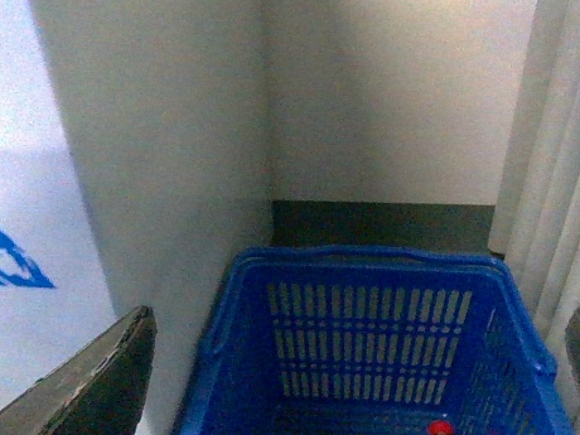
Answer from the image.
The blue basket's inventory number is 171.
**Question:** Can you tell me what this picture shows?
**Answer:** It shows a blue plastic basket with slotted sides, sitting between pale walls and seen from a gripper's camera.

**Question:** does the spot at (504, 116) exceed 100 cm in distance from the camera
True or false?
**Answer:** False.

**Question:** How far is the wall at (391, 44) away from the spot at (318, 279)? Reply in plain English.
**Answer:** They're about 35.7 cm apart.

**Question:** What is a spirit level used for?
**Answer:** It's used to check whether a surface is perfectly horizontal or vertical.

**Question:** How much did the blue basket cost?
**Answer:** I can't tell its price from a photo.

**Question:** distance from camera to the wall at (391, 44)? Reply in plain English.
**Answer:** Looks like 70.9 cm.

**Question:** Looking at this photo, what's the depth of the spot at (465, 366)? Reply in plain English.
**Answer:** The depth is 62.9 cm.

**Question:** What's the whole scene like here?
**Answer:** A blue slotted basket sits low in the view, with a small red object partly visible near the bottom edge. Pale walls rise behind it and to the left, where there is a blue marking, and whitish vertical shapes stand on the right. Dark gripper parts poke in at the lower left and right edges.

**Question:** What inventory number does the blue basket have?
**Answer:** It's 171.

